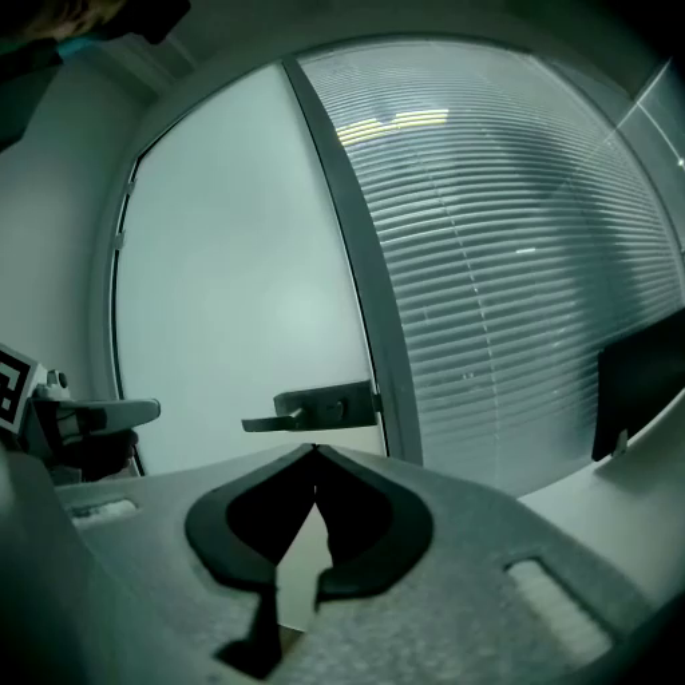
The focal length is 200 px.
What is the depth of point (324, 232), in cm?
36.1
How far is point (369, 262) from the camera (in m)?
0.318
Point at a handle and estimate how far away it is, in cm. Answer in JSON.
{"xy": [315, 406], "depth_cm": 34.3}
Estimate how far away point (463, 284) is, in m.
0.296
